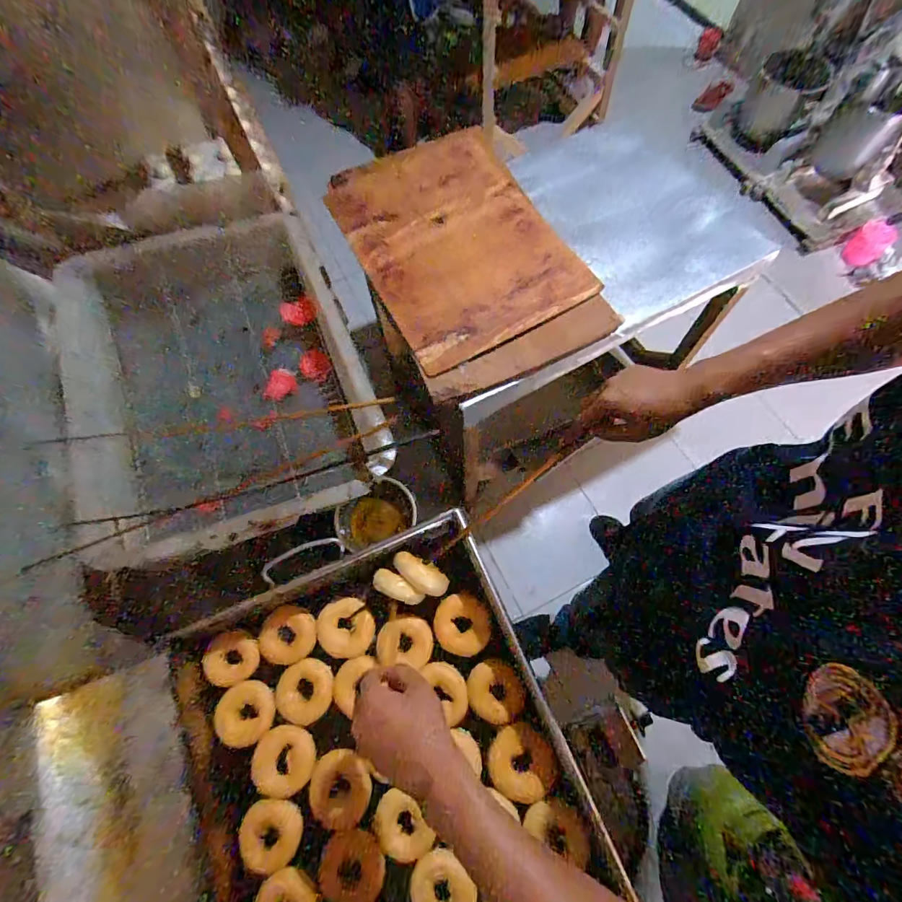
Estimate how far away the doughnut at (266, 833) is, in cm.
62.1
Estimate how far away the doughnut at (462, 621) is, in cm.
70.1
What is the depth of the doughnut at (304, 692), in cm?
69.5
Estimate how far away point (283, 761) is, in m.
0.651
